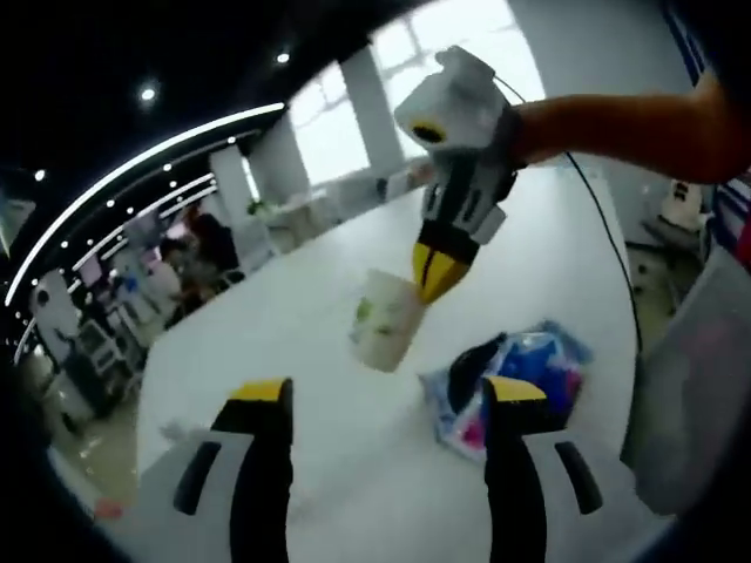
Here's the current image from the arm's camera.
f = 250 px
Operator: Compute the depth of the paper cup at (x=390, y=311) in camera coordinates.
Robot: ~20.2 cm
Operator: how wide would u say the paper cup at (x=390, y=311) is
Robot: ~5.4 cm
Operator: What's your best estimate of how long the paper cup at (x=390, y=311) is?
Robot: ~8.0 cm
